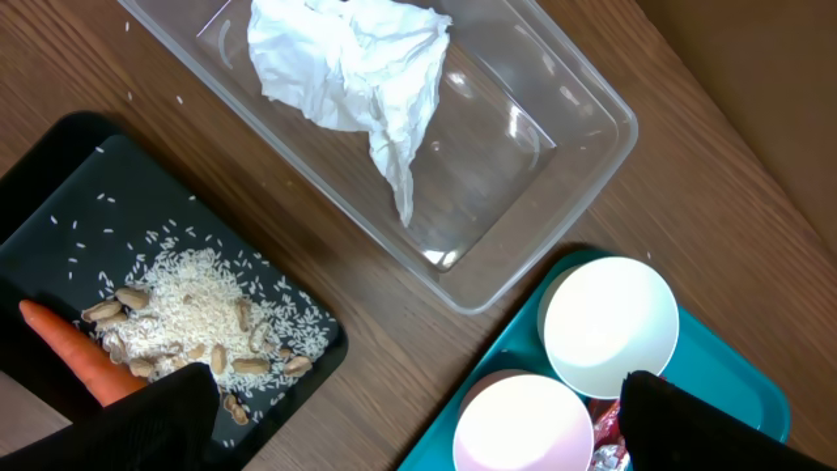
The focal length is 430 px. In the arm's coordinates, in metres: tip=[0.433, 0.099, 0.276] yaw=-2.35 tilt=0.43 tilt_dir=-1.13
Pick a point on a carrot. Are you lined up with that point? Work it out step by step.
Carrot: at (111, 383)
Going straight down, the gripper lands at: (370, 259)
Error right in the image ≈ -0.201 m
Error up in the image ≈ -0.094 m
Image right, in the arm's axes = (cos(yaw), sin(yaw)) = (cos(-2.35), sin(-2.35)) = (-0.703, -0.711)
Image up, in the arm's axes = (-sin(yaw), cos(yaw)) = (0.711, -0.703)
Move = error right × image right + error up × image up = -0.201 × (-0.703, -0.711) + (-0.094) × (0.711, -0.703) = (0.074, 0.209) m
Goal = tip + move = (0.433, 0.099) + (0.074, 0.209) = (0.507, 0.308) m
Length of the move = √(0.074² + 0.209²) = 0.222 m
Lined up (within 0.02 m)? 0.222 ≥ 0.02, so no
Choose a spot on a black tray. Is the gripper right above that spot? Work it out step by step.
Black tray: at (85, 162)
Going straight down, the gripper lands at: (370, 259)
Error right in the image ≈ -0.227 m
Error up in the image ≈ 0.079 m
Image right, in the arm's axes = (cos(yaw), sin(yaw)) = (cos(-2.35), sin(-2.35)) = (-0.703, -0.711)
Image up, in the arm's axes = (-sin(yaw), cos(yaw)) = (0.711, -0.703)
Move = error right × image right + error up × image up = -0.227 × (-0.703, -0.711) + 0.079 × (0.711, -0.703) = (0.216, 0.106) m
Goal = tip + move = (0.433, 0.099) + (0.216, 0.106) = (0.649, 0.205) m
Length of the move = √(0.216² + 0.106²) = 0.241 m
Lined up (within 0.02 m)? 0.241 ≥ 0.02, so no
